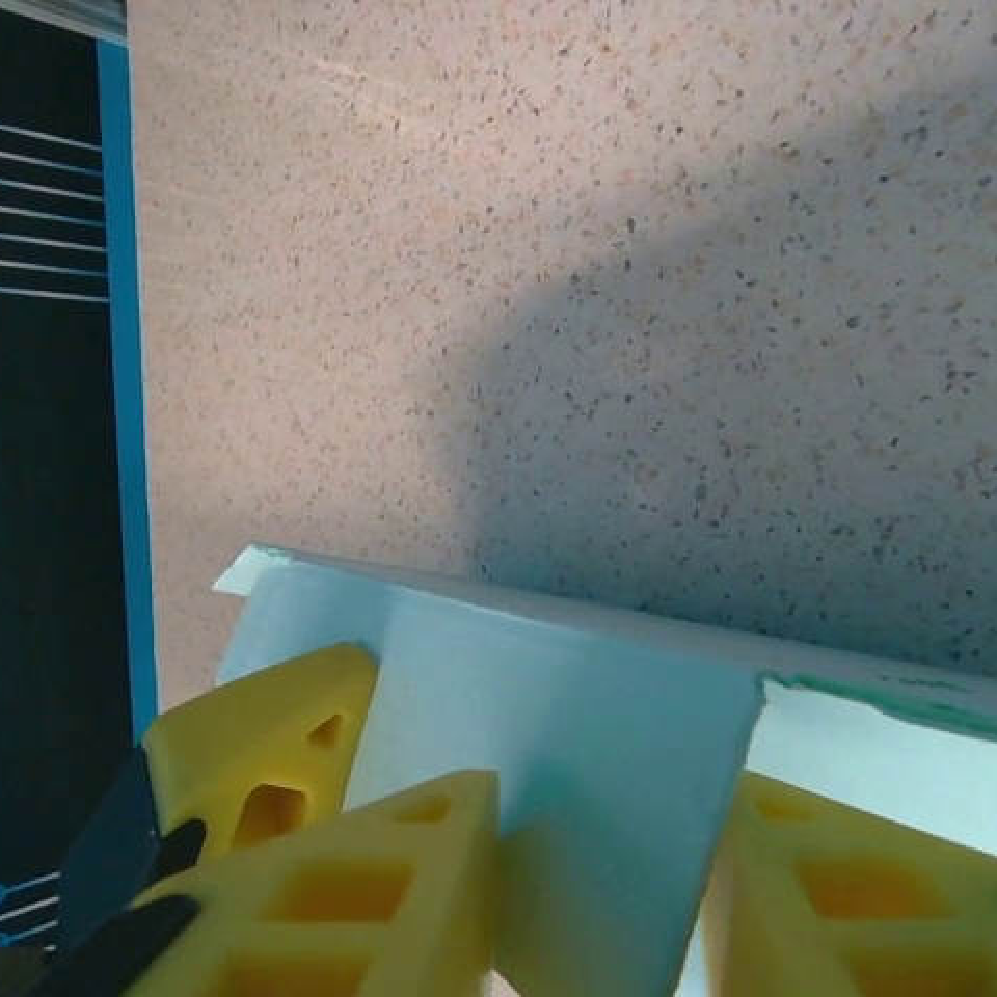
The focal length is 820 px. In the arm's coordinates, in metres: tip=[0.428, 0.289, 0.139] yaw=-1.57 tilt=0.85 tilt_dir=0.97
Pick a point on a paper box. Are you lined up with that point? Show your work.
Paper box: at (617, 721)
Spot straight below the gripper: (598, 808)
Offset right in the picture ≈ 0.004 m
Offset up in the picture ≈ 0.011 m
Picture right, in the arm's axes = (cos(yaw), sin(yaw)) = (cos(-1.57), sin(-1.57)) = (0.001, -1.000)
Picture up, in the arm's axes = (-sin(yaw), cos(yaw)) = (1.000, 0.001)
Move = offset right × picture right + offset up × picture up = 0.004 × (0.001, -1.000) + 0.011 × (1.000, 0.001) = (0.011, -0.004) m
Goal = tip + move = (0.428, 0.289) + (0.011, -0.004) = (0.439, 0.285) m
Distance to move = √(0.011² + (-0.004)²) = 0.012 m
Lined up (within 0.02 m)? 0.012 < 0.02, so yes
